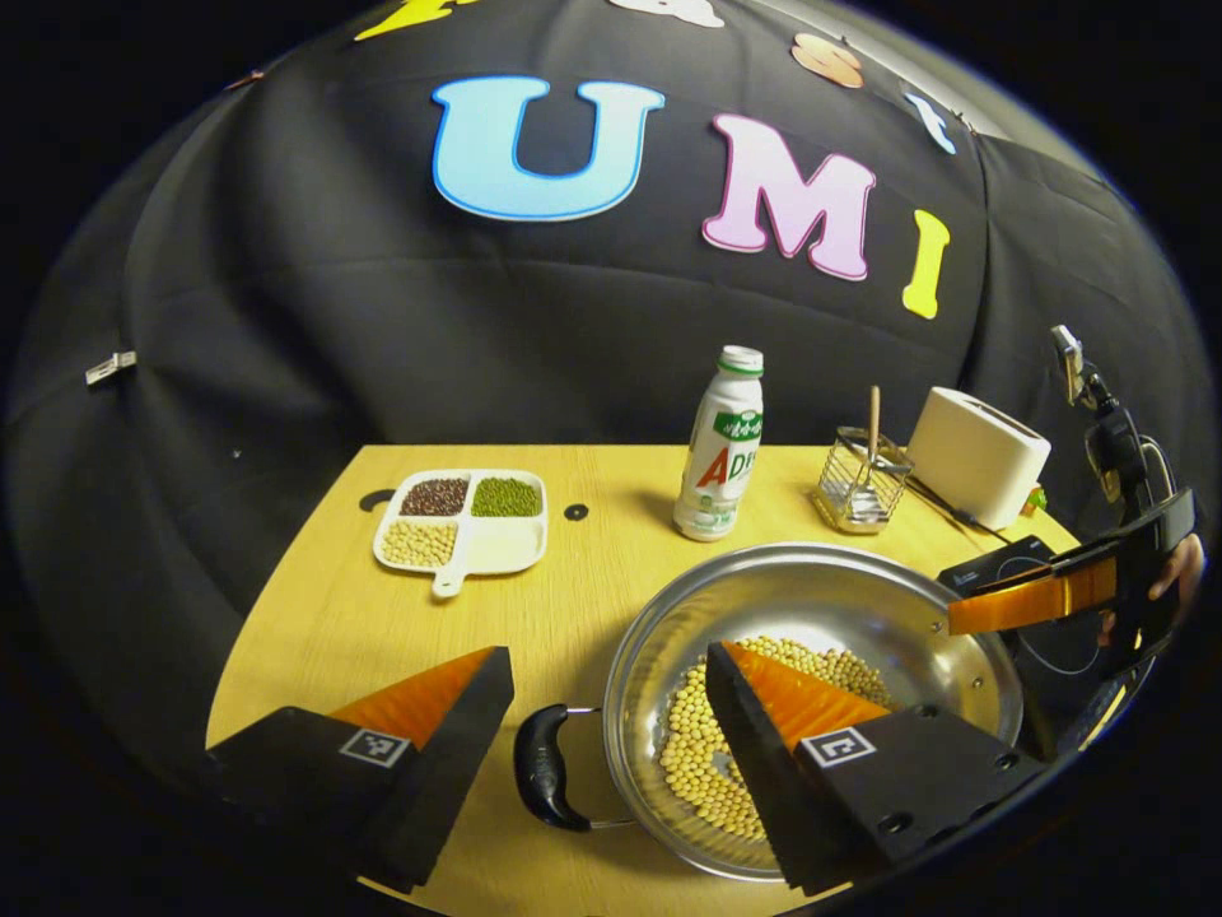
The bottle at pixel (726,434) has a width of 5.9cm.
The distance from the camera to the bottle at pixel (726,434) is 32.7cm.
